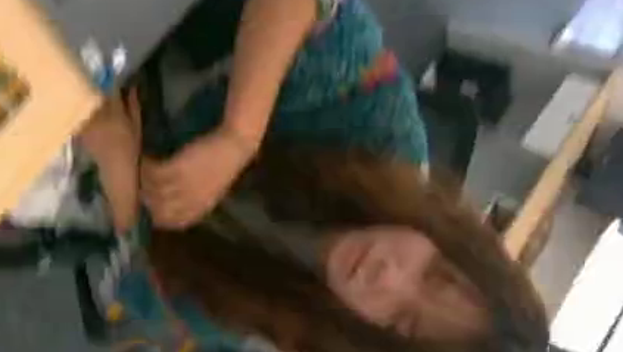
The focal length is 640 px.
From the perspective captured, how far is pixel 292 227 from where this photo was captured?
2.440 ft

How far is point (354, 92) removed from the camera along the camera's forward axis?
0.754 metres

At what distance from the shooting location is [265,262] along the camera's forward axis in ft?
2.457

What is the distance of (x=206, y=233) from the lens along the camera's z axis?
30.97 inches

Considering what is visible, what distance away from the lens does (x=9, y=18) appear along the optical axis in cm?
49.1

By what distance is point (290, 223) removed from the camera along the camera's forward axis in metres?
0.744

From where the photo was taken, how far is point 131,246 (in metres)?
0.829

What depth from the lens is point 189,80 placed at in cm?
76.9
